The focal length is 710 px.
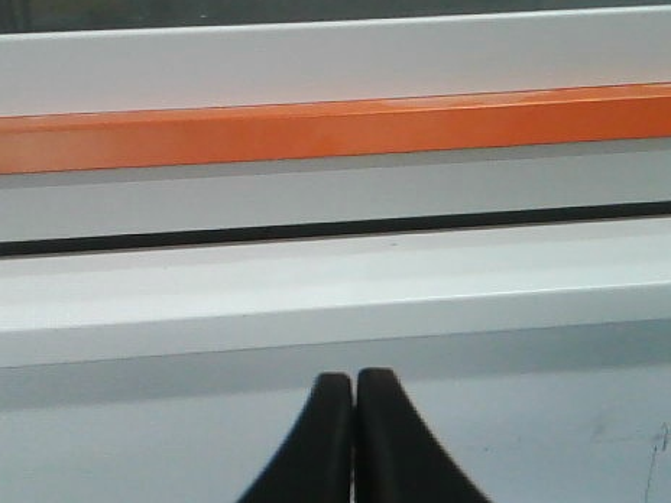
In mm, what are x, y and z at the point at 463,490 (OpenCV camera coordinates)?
(14, 27, 81)

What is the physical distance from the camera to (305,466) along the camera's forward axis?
8.6 cm

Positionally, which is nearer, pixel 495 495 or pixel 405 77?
pixel 405 77

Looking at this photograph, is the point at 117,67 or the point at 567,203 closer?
the point at 117,67

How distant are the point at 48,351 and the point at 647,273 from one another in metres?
0.27

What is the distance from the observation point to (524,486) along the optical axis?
38.0cm

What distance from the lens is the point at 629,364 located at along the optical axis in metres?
0.35

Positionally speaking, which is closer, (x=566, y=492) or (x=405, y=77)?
(x=405, y=77)

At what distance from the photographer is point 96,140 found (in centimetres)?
32.0

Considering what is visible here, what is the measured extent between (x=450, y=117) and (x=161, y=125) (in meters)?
0.13

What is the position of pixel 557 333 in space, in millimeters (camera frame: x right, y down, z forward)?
(107, 39, 342)

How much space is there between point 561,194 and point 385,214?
9.2 cm

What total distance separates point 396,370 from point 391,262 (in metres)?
0.05

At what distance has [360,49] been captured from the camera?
331 millimetres

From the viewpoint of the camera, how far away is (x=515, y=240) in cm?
35.3

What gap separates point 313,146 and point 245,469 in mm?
166

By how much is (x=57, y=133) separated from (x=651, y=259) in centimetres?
27.9

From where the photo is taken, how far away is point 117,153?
1.059 feet

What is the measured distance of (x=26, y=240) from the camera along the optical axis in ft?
1.19

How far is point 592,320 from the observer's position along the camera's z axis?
32.8 centimetres

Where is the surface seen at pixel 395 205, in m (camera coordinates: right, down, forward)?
(0.031, -0.023, 0.362)
